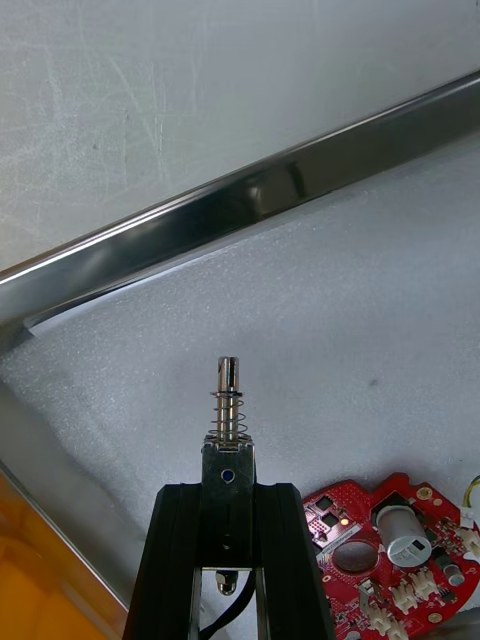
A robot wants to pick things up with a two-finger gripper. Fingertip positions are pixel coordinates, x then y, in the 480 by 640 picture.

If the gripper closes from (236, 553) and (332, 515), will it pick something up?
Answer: No

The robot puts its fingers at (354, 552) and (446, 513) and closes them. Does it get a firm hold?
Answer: Yes

